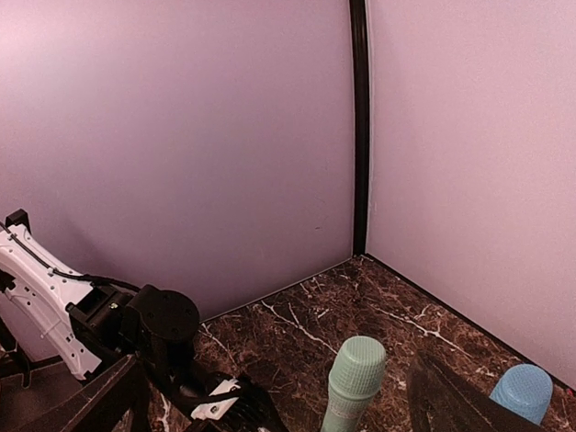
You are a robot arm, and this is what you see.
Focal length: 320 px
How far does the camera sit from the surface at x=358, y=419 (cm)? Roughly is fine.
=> The depth is 24 centimetres.
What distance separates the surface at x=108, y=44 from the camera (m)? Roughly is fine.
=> Depth: 0.45 metres.
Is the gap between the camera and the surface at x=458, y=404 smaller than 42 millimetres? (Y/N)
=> N.
